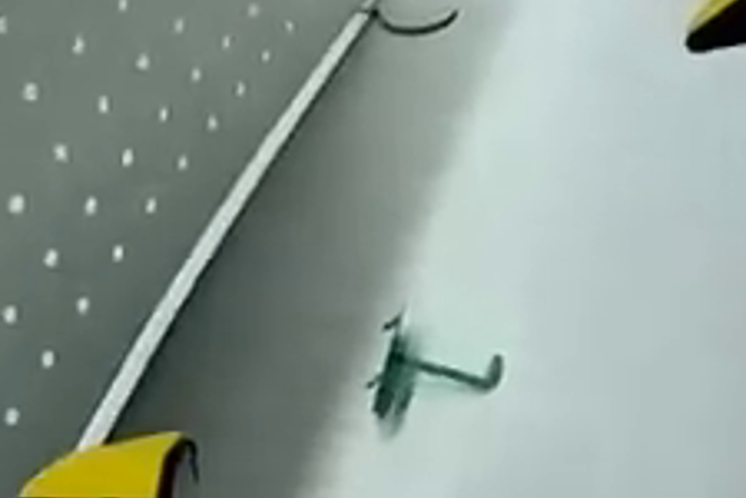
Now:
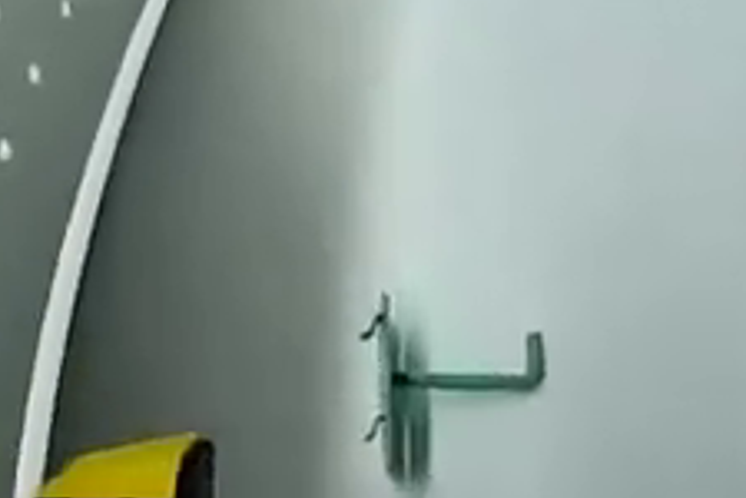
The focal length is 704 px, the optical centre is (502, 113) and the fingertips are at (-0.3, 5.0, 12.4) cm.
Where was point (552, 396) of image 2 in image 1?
[504, 396]
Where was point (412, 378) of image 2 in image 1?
[409, 360]
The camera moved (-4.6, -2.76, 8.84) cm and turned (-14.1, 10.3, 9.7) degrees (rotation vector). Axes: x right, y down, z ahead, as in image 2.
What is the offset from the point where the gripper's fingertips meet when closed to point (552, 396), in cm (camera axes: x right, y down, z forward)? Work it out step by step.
Match in image 1: (504, 396)
Lens distortion: large, but it mostly cancels out here
With the camera's turn undone = (504, 396) rotated by (14.1, -10.3, -9.7) degrees = (411, 218)
Parallax in y = 218 − 396 = -178 px
Pixels from centre = 218 − 113 = 105 px
Depth = (focal length × move down − pixels from centre × move ahead) ÷ parallax = (704 × (-2.76) − 105 × 8.84) ÷ (-178) = (-1943.04 − 928.2) ÷ (-178) = -2871.24 ÷ (-178) = 16.1 cm
Right of the camera ≈ 1.2 cm
Down from the camera ≈ 6.9 cm
Offset = (right, down, depth) − fingertips = (1.2, 6.9, 16.1) − (-0.3, 5.0, 12.4) = (1.5, 1.9, 3.7) cm
Between the fingers? no
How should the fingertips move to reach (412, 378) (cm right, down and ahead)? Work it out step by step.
Match in image 1: (409, 360)
Lens distortion: large, but it mostly cancels out here
With the camera's turn undone = (409, 360) rotated by (14.1, -10.3, -9.7) degrees = (313, 205)
Parallax in y = 205 − 378 = -173 px
Pixels from centre = 205 − 113 = 92 px
Depth = (focal length × move down − pixels from centre × move ahead) ÷ parallax = (704 × (-2.76) − 92 × 8.84) ÷ (-173) = (-1943.04 − 813.28) ÷ (-173) = -2756.32 ÷ (-173) = 15.9 cm
Right of the camera ≈ -2.2 cm
Down from the camera ≈ 6.3 cm
Offset = (right, down, depth) − fingertips = (-2.2, 6.3, 15.9) − (-0.3, 5.0, 12.4) = (-1.9, 1.3, 3.5) cm
Between the fingers? no
